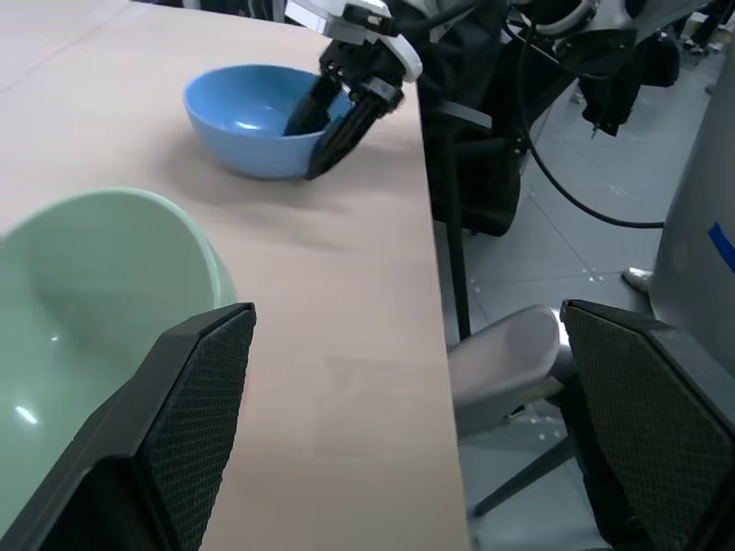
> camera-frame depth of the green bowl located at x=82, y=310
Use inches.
About 8.3 inches
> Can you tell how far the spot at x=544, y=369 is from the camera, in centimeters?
About 40.3 centimeters
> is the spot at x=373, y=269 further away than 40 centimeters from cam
No
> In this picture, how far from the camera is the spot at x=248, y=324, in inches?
About 4.0 inches
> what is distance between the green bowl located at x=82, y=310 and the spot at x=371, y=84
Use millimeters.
About 229 millimeters
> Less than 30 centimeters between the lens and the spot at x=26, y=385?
Yes
